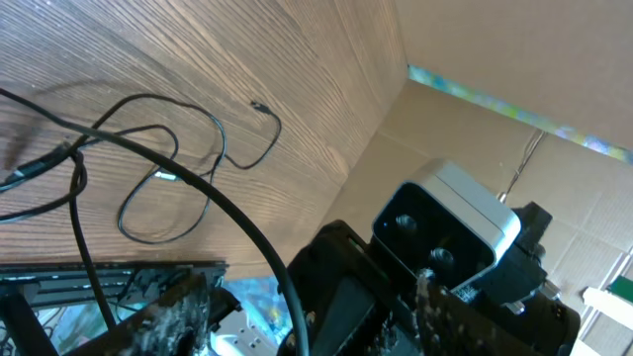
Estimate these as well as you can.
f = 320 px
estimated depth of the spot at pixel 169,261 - 592 millimetres
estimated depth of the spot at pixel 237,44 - 483 millimetres
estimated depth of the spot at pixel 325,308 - 137 millimetres
